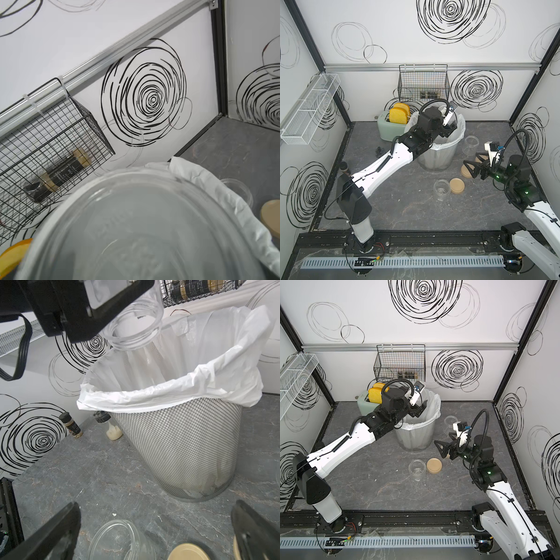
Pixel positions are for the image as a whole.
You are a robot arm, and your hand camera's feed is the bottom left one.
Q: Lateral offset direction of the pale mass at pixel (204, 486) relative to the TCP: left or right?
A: right
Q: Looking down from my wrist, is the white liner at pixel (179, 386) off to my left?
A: no
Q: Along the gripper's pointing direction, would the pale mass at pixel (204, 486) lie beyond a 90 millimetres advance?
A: yes
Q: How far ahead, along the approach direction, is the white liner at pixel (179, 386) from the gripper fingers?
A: 3.1 inches
